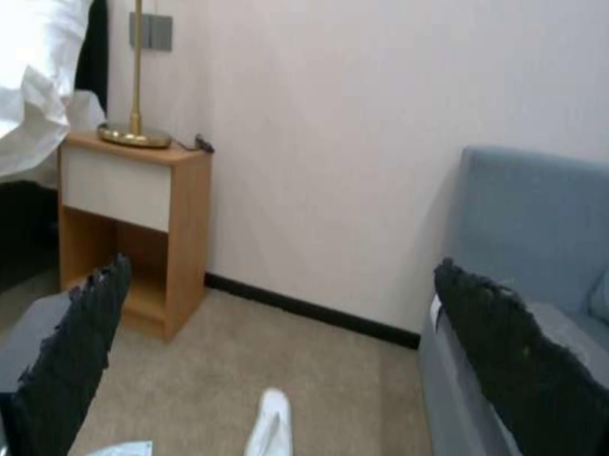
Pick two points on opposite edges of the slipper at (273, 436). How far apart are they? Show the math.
Actual span ≈ 10.4 cm
Opposite edges: (250, 436), (291, 436)
Span in pixels = 291 - 250 = 41 px
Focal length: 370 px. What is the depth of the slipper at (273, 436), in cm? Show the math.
Distance = focal length · actual span / span in pixels = 370 · 10.4 / 41 = 93.9 cm
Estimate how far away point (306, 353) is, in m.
1.242
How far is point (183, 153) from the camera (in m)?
1.150
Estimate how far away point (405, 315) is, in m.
1.326
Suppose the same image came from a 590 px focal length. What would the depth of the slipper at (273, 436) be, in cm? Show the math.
Distance = focal length · actual span / span in pixels = 590 · 10.4 / 41 = 149.7 cm
